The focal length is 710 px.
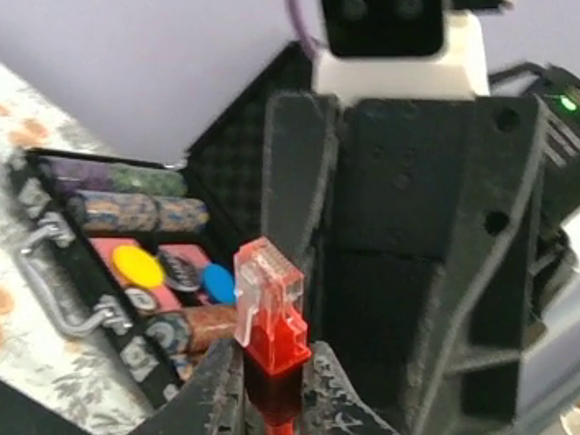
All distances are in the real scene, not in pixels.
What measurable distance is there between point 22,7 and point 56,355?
0.476m

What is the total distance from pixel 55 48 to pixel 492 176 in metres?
0.734

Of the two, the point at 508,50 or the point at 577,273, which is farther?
the point at 508,50

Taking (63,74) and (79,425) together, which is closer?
(79,425)

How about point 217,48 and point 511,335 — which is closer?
point 511,335

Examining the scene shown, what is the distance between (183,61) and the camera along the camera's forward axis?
2.657ft

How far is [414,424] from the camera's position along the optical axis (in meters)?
0.160

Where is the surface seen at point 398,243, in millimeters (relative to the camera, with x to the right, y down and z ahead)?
(34, 8, 223)

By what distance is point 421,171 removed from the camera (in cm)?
22.2

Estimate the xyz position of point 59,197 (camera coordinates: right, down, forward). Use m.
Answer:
(-0.199, -0.017, 0.611)

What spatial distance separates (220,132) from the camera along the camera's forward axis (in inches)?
31.24

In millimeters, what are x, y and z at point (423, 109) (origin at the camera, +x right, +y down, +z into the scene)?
(42, -34, 225)

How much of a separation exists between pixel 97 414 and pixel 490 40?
1.702 feet

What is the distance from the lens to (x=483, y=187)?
20.1 cm

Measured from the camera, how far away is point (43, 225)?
1.953 ft

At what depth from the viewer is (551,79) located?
28.6 cm

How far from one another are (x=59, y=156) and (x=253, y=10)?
27.1 centimetres

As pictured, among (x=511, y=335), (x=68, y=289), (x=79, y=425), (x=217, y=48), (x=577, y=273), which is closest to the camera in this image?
(x=511, y=335)

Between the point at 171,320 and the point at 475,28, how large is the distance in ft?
1.294

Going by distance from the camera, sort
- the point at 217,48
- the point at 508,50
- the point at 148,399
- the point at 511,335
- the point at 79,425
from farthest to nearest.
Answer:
the point at 217,48 > the point at 508,50 > the point at 148,399 > the point at 79,425 > the point at 511,335

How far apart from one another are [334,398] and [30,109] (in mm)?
745

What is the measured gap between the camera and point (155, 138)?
0.842 metres

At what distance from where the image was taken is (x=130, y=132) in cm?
84.5
